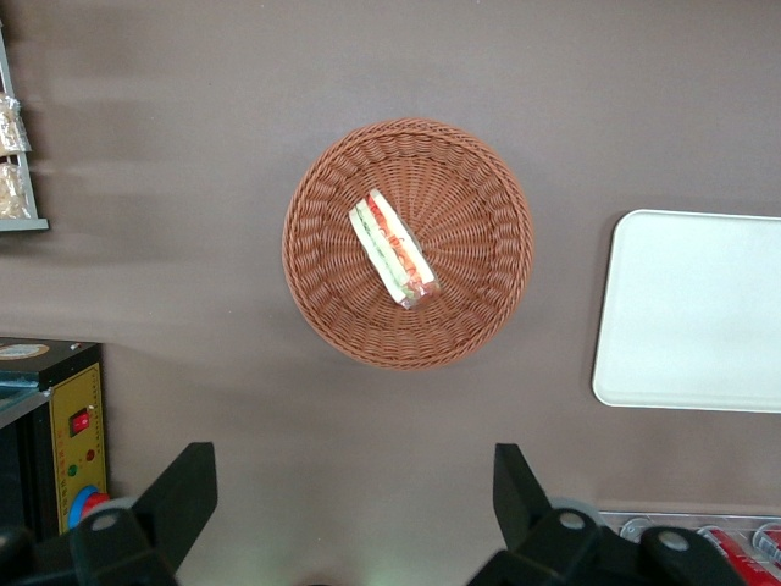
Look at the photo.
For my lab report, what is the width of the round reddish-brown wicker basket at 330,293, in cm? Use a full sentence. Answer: Edge to edge, the round reddish-brown wicker basket at 330,293 spans 29.3 centimetres.
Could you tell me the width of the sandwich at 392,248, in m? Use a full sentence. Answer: The width across the sandwich at 392,248 works out to 0.051 metres.
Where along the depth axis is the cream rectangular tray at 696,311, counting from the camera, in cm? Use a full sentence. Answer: The camera sees the cream rectangular tray at 696,311 at a depth of 62.9 centimetres.
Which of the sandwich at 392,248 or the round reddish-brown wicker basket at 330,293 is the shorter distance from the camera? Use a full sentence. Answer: From the camera's viewpoint, the closer of the sandwich at 392,248 and the round reddish-brown wicker basket at 330,293 is the sandwich.
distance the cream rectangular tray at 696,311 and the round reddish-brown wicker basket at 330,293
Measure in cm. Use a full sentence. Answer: The Euclidean distance from the cream rectangular tray at 696,311 to the round reddish-brown wicker basket at 330,293 measures 48.7 centimetres.
